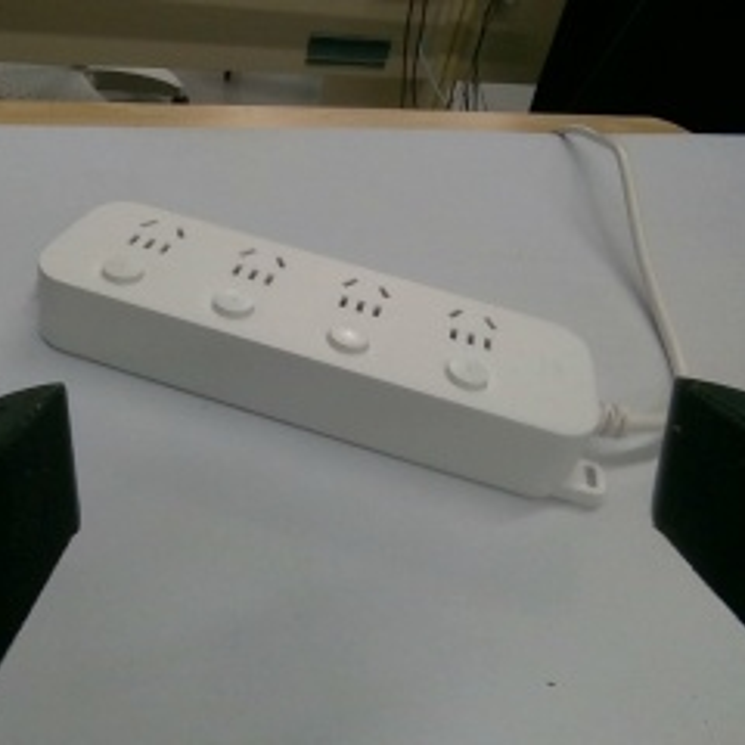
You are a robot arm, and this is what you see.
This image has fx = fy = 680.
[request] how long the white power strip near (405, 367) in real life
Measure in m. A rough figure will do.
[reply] 0.20 m
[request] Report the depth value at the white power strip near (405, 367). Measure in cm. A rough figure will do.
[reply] 23 cm
